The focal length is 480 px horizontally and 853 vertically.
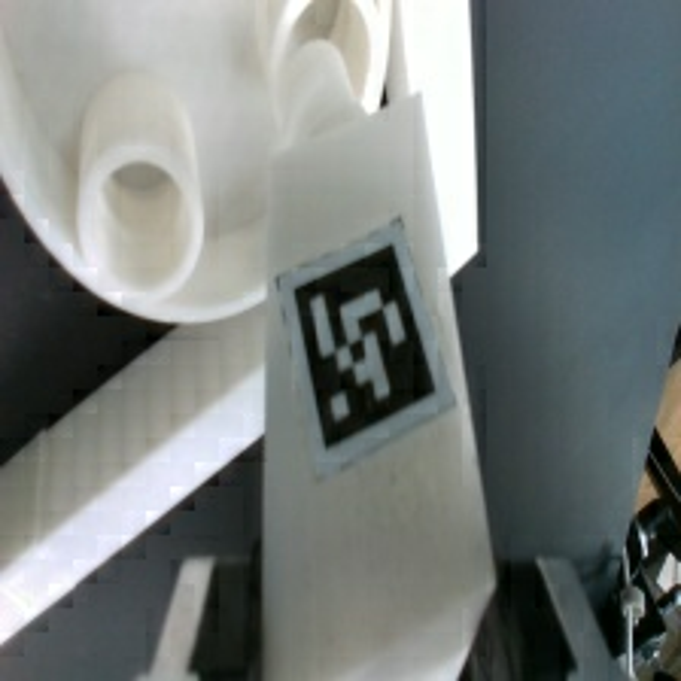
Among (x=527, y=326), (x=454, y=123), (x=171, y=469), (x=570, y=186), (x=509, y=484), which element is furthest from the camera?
(x=509, y=484)

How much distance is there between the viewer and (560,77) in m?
0.204

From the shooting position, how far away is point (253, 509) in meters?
0.257

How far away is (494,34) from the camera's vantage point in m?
0.184

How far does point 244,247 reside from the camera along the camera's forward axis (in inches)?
6.45

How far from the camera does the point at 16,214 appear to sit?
6.07 inches

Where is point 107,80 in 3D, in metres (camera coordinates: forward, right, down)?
(0.136, -0.067, -0.040)

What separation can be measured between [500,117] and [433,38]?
0.073 m

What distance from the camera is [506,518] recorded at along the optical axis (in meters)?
0.361

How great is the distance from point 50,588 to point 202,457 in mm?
64

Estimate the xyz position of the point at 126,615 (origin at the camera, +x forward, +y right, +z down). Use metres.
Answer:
(0.259, -0.118, 0.085)

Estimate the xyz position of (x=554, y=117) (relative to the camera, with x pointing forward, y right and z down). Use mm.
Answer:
(212, 92, -54)

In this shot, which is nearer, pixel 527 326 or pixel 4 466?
pixel 4 466

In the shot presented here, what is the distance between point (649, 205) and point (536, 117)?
0.323 ft

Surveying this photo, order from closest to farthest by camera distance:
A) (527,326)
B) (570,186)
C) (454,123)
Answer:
1. (454,123)
2. (570,186)
3. (527,326)

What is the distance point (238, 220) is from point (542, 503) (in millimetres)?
296

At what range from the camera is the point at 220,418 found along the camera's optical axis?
17.5 centimetres

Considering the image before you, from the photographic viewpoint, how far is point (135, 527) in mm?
183

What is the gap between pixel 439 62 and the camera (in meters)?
0.145

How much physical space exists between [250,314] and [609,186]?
185mm

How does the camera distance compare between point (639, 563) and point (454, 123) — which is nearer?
point (454, 123)

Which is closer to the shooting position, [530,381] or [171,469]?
[171,469]

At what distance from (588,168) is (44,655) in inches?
12.10
